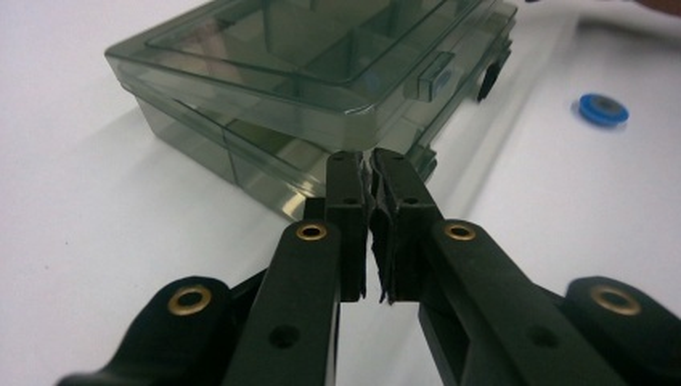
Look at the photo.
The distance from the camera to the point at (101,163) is 17.2 centimetres.
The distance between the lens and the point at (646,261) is 16.0 centimetres.
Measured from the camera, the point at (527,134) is 21.1 centimetres away.
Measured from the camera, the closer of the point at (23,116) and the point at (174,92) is the point at (174,92).
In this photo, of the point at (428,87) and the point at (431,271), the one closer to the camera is the point at (431,271).
